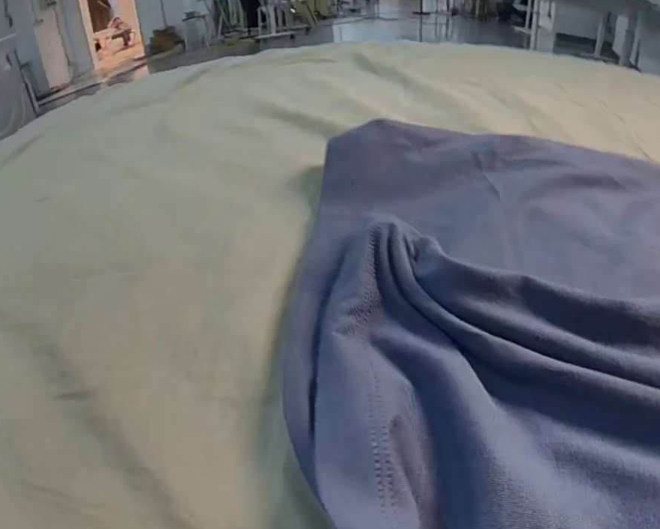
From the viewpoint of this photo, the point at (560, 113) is 352 mm away.
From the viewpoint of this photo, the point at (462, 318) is 142 mm away.
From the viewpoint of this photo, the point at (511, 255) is 173 mm away.
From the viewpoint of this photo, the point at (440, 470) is 104 mm away.
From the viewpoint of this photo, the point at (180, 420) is 126 mm away.
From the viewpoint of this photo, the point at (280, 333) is 151 mm away.
